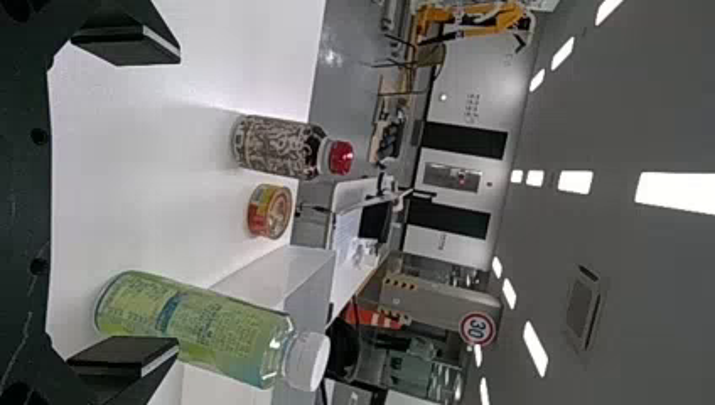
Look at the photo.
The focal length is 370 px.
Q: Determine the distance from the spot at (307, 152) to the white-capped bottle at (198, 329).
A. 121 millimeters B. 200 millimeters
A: B. 200 millimeters
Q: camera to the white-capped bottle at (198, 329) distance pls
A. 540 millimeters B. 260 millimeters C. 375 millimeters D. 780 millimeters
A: B. 260 millimeters
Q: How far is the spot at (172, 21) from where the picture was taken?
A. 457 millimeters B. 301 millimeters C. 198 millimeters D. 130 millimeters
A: B. 301 millimeters
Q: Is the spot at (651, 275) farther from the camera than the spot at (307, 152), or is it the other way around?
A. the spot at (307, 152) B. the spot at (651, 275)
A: B. the spot at (651, 275)
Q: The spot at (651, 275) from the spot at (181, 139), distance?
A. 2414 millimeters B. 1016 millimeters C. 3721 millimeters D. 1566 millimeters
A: C. 3721 millimeters
